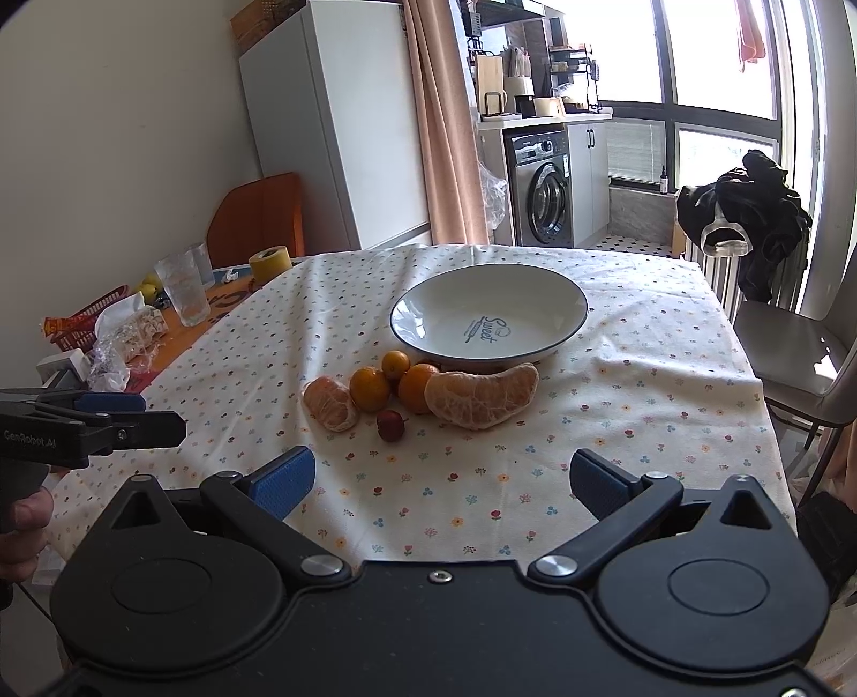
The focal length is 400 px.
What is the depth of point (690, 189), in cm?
100.4
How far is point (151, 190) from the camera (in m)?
1.041
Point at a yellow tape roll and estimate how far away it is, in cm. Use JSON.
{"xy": [266, 265], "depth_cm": 68.0}
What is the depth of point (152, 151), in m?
0.993
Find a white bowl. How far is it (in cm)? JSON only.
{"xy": [486, 316], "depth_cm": 45.2}
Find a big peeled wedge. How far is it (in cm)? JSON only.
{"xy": [477, 402], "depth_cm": 31.0}
